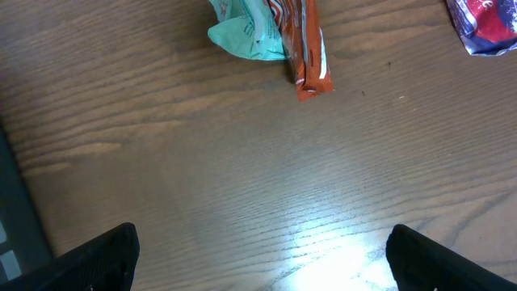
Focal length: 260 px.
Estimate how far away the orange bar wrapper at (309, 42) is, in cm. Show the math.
Actual size ≈ 3.4 cm
Edges: (285, 50), (322, 39)
Size in pixels = √((322 − 285)² + (50 − 39)²) = 39 px
Depth = focal length × actual size ÷ size in pixels = 260 × 3.4 ÷ 39 = 22.7 cm
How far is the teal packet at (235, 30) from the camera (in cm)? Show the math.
Actual size ≈ 6.4 cm
Edges: (208, 30), (278, 30)
Size in pixels = 278 − 208 = 70 px
Depth = focal length × actual size ÷ size in pixels = 260 × 6.4 ÷ 70 = 23.8 cm
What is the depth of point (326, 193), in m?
0.270
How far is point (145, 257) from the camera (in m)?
0.284
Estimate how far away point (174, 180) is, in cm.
27.7
